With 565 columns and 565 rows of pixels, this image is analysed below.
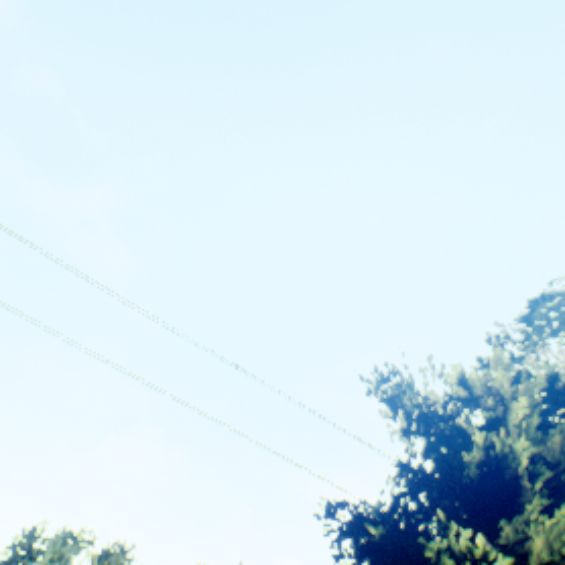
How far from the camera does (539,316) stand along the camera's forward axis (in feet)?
47.0

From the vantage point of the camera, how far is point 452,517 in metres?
9.94

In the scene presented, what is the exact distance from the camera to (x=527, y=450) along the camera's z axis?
982 cm

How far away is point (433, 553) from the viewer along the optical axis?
29.2 ft

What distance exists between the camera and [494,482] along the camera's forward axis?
10117 millimetres

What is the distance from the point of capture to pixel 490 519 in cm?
991

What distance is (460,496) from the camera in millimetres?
10313

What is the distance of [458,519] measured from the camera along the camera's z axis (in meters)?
10.6

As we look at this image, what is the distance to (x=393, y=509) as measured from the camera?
14.3 meters
